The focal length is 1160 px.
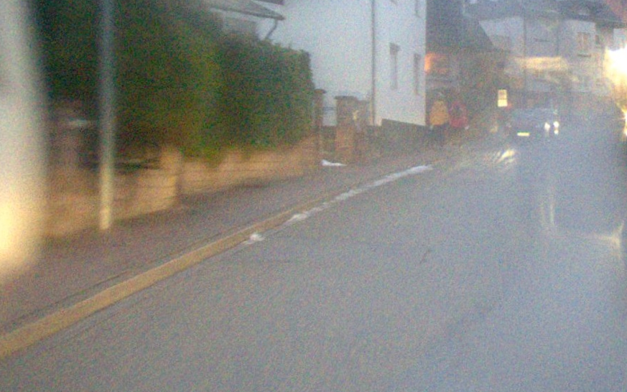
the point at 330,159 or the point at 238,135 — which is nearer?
the point at 238,135

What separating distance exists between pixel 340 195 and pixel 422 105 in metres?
20.1

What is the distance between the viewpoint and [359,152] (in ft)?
99.9

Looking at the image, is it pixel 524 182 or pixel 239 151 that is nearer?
pixel 239 151

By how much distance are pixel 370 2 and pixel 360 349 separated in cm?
2732

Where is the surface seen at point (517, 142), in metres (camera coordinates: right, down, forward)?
(8.62, -2.14, 48.61)

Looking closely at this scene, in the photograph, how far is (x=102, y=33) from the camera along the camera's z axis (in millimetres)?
14791

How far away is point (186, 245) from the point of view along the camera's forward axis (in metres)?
11.8

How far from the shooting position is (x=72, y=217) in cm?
1269

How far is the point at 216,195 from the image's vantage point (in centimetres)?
1791

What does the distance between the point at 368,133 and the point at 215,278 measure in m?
21.2

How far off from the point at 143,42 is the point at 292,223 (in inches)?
118

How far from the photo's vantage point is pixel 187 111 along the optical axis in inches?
596

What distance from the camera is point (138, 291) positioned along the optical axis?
9701 mm

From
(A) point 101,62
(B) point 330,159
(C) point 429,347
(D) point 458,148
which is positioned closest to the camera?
(C) point 429,347

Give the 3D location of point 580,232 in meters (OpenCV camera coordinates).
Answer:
(3.56, 0.47, 15.31)

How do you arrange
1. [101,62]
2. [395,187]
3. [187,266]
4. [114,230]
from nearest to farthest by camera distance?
[187,266] → [114,230] → [101,62] → [395,187]

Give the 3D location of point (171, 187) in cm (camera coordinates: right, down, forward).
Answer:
(-188, -12, 1562)

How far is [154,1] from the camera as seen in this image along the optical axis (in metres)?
15.3

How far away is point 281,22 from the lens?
35889 millimetres

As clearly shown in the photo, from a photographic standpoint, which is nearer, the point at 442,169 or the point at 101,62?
the point at 101,62

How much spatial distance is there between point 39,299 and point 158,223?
6.26 m

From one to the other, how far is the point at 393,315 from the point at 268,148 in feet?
42.1
